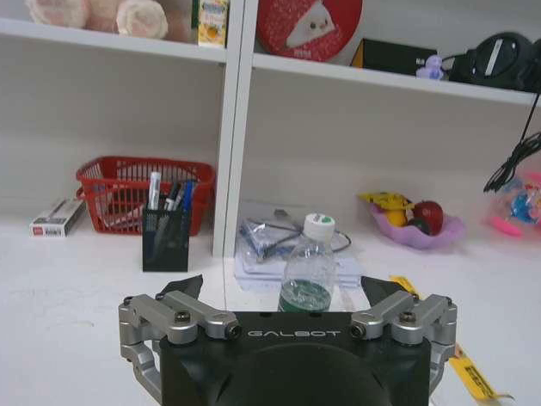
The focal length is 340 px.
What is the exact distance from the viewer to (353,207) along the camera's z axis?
2.938ft

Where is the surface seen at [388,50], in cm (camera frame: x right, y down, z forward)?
(23.7, -30.7, 67.7)

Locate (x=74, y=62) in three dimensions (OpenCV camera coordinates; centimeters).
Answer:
(-39.7, -28.5, 67.2)

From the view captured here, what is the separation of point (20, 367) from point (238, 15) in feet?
1.679

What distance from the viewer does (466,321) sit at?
52.4 cm

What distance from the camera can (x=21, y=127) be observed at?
0.700 metres

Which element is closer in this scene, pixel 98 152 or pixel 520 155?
pixel 520 155

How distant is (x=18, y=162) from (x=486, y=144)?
1.137 metres

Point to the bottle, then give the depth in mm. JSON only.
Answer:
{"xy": [309, 268], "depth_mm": 356}

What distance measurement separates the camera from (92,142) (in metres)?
0.733

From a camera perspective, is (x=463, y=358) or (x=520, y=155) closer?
(x=463, y=358)

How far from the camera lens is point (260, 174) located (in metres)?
0.822

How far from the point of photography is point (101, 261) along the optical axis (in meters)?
0.555

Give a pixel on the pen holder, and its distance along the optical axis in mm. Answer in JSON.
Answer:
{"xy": [166, 233], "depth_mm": 522}

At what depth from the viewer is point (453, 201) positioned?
94.2cm

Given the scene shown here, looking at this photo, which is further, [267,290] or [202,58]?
[267,290]

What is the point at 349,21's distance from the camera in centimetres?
65.6

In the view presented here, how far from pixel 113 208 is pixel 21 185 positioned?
0.298 metres

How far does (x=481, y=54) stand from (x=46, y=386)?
0.830m
